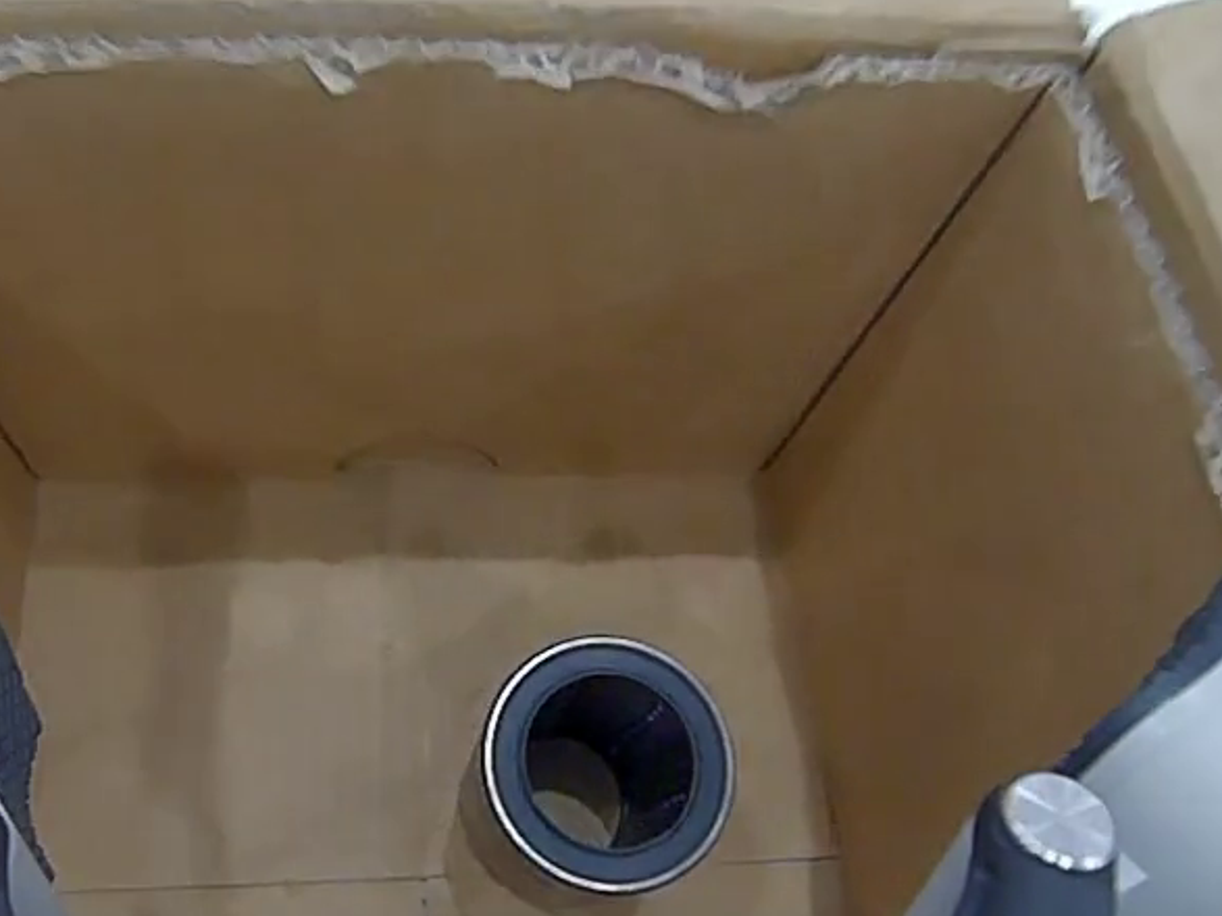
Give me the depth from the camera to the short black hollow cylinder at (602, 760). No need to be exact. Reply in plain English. 25 cm from the camera.
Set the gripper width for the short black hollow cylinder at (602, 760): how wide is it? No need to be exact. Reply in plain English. Around 5 cm, I'd say.
